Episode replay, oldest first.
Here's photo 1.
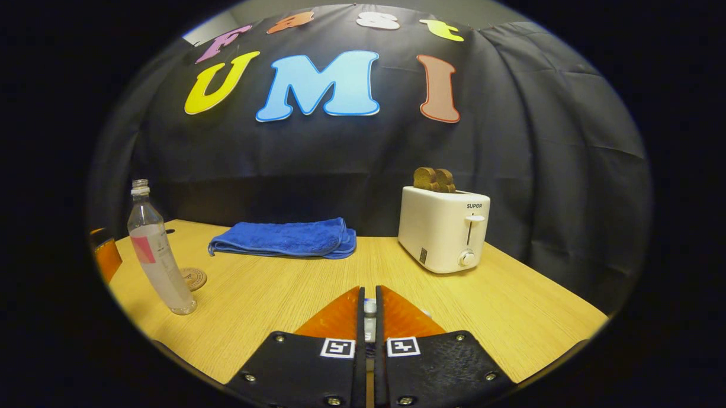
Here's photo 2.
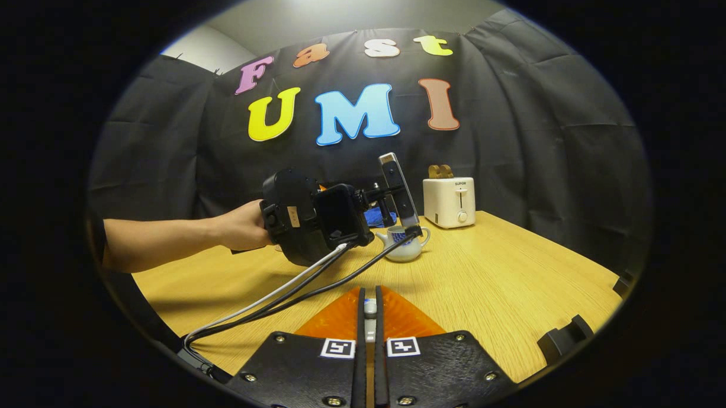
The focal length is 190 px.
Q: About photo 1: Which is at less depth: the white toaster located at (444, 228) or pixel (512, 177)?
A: white toaster located at (444, 228)
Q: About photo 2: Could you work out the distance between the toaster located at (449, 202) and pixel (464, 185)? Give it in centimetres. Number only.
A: 7.3
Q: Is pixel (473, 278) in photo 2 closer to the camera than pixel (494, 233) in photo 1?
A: Yes
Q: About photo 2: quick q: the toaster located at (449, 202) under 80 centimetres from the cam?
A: Yes
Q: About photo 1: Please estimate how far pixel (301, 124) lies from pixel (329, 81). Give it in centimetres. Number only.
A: 17.4
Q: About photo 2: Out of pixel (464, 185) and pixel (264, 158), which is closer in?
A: pixel (464, 185)
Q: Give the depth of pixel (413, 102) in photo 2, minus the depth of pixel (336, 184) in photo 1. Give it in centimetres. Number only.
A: 19.9
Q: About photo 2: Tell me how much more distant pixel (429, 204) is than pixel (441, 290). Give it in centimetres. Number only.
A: 38.4
